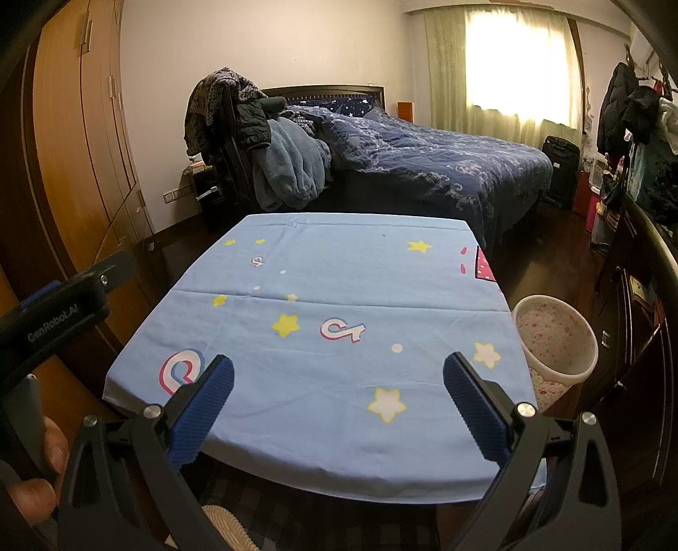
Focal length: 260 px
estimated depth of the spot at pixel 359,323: 327 mm
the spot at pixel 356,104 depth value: 2148 mm
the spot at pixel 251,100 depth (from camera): 759 mm
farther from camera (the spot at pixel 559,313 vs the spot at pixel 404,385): The spot at pixel 559,313
